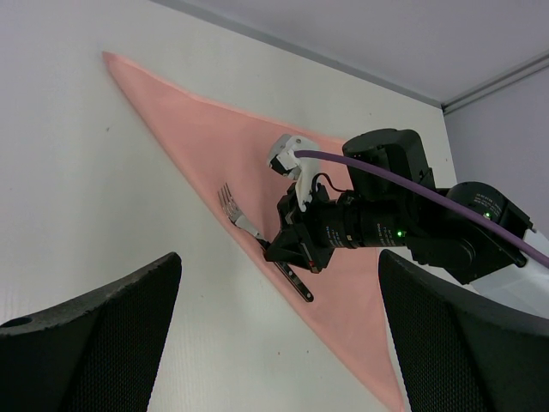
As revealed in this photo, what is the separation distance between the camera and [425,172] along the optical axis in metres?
0.322

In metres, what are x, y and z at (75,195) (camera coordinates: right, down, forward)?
(-0.221, -0.014, 0.361)

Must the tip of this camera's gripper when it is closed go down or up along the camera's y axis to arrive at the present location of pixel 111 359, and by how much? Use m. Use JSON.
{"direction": "down", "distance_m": 0.021}

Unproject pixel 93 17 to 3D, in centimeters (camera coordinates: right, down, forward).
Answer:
(-23.1, -23.6, 41.3)

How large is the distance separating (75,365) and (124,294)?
2.4 centimetres

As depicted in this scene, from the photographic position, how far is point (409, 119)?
2.495 feet

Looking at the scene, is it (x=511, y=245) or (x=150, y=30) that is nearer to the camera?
(x=511, y=245)

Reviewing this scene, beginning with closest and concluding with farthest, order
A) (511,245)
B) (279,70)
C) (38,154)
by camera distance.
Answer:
1. (511,245)
2. (38,154)
3. (279,70)

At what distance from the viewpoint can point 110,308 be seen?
8.7 cm

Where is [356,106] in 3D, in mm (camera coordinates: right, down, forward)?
(152, -201, 664)

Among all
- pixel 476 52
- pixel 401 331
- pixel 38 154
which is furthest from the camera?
pixel 476 52

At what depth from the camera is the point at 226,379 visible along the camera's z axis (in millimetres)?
410

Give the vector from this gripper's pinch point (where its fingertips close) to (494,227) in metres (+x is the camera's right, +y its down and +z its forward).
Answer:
(0.173, -0.003, 0.116)

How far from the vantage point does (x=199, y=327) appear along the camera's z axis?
1.330 ft

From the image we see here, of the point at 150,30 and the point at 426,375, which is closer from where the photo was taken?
the point at 426,375

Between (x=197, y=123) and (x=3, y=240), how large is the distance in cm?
25.5

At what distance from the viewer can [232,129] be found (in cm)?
49.0

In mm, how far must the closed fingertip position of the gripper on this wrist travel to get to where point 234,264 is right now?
310

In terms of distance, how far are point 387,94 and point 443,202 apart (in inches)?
20.49

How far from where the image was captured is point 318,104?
1.984ft

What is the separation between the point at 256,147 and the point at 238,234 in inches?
5.44

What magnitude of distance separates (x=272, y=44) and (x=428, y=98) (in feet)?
1.523

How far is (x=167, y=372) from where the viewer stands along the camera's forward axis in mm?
375

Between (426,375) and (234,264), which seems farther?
(234,264)

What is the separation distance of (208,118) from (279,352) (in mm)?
337

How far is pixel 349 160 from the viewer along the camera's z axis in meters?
0.316

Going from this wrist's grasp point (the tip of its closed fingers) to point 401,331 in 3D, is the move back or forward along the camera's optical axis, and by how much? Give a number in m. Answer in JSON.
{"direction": "back", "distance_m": 0.032}
